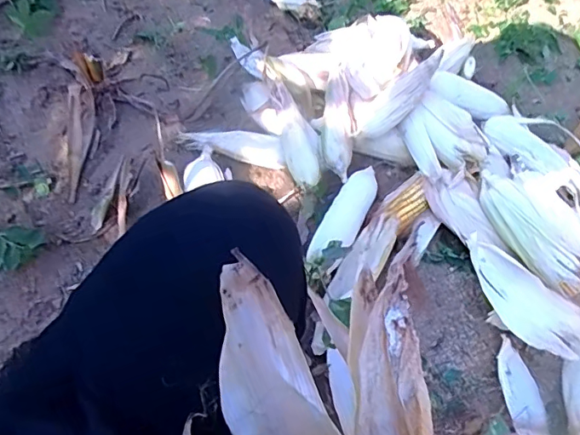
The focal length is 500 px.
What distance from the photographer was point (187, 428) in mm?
300

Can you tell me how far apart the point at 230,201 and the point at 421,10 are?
0.95 m

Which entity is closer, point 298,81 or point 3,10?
point 298,81

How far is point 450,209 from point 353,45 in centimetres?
37.0

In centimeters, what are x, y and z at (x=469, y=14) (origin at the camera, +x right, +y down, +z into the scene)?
(41.3, -46.7, 112.6)

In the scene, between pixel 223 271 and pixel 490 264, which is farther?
pixel 490 264

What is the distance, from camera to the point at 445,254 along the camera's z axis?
780 mm

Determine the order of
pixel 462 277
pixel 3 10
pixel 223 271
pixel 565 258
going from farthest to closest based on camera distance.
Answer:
pixel 3 10
pixel 462 277
pixel 565 258
pixel 223 271

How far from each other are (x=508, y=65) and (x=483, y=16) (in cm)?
14.7

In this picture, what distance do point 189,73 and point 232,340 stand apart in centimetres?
77.5

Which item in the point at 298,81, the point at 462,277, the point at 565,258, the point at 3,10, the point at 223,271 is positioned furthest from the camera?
the point at 3,10

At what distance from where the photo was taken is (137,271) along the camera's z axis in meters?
0.34

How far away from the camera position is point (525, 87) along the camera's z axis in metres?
0.93

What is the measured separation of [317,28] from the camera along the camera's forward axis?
1047mm

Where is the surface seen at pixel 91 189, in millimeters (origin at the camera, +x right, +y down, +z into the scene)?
(-313, -44, 824)

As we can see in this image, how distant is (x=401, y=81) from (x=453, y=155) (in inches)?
5.79

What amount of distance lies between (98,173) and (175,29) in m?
0.34

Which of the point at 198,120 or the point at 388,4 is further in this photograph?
the point at 388,4

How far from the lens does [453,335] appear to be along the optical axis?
717 millimetres

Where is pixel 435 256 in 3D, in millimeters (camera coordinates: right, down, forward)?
(234, 63, 779)

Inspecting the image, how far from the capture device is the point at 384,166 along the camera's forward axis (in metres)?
0.86

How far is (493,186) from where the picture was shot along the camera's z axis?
0.72m

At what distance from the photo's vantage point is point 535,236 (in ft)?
2.28
